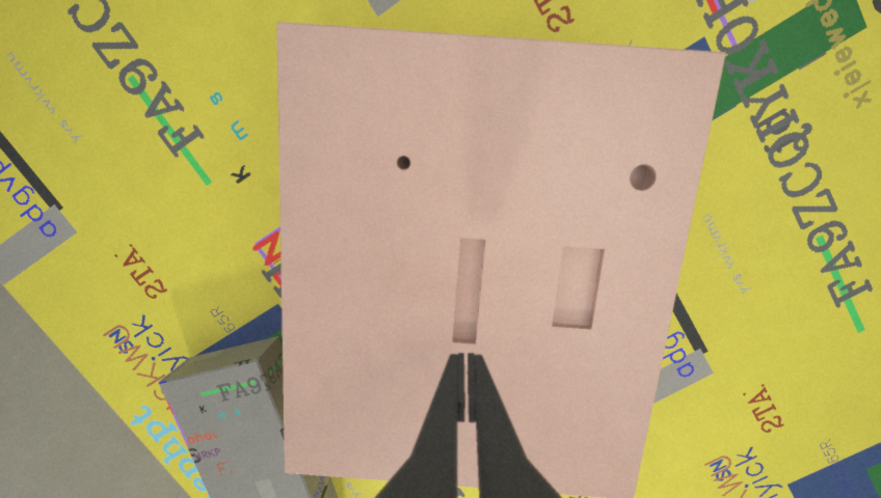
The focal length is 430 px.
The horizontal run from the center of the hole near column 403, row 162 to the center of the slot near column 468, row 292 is 48 mm.
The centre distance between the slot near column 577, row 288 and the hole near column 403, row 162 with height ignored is 71 mm.
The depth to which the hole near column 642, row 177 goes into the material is 7 mm.
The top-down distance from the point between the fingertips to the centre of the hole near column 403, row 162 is 60 mm.
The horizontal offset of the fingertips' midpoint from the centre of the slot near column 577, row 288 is 41 mm.
